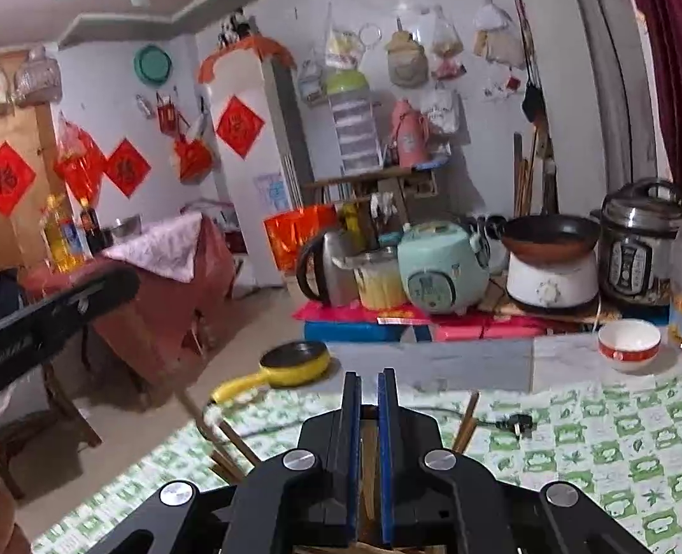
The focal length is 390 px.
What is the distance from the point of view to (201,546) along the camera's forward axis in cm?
6.0

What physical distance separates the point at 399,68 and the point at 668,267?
2.002 m

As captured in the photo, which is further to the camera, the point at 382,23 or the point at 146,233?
the point at 382,23

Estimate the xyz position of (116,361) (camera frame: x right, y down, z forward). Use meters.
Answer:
(-1.427, 0.519, 2.144)

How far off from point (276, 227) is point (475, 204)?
123.4 cm

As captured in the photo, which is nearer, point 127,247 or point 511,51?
point 127,247

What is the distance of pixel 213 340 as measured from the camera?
2186 mm

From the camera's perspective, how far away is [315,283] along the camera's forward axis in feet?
3.911

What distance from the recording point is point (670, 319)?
0.528 meters

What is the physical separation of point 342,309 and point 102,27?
2538 millimetres

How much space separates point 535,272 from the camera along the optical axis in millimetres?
774

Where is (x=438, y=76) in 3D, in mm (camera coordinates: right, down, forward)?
(572, -1222, 2111)

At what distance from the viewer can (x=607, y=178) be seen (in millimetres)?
1747

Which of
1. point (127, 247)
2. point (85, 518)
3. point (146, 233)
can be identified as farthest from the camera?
point (146, 233)

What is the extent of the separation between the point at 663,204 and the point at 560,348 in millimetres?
415

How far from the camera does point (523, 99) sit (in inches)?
76.66

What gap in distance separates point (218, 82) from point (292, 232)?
1.251 meters

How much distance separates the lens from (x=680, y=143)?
634 millimetres

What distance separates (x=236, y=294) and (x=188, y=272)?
109.6cm

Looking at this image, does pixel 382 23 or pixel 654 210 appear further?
pixel 382 23

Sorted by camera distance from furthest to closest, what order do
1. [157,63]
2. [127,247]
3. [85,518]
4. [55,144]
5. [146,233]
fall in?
[157,63] → [55,144] → [146,233] → [127,247] → [85,518]

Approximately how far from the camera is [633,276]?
661mm

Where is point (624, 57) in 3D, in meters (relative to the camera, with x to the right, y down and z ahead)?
(1.498, -1.208, 1.453)
